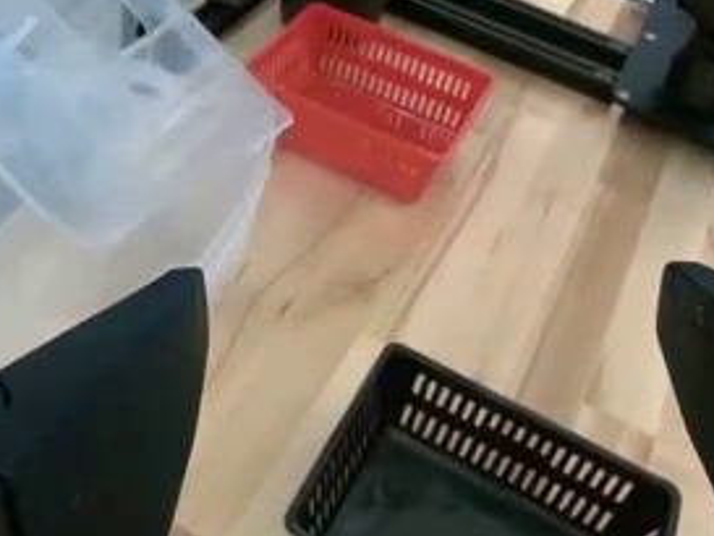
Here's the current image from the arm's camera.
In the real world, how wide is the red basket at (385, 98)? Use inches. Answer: 6.2 inches
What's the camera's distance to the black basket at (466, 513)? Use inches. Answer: 16.8 inches
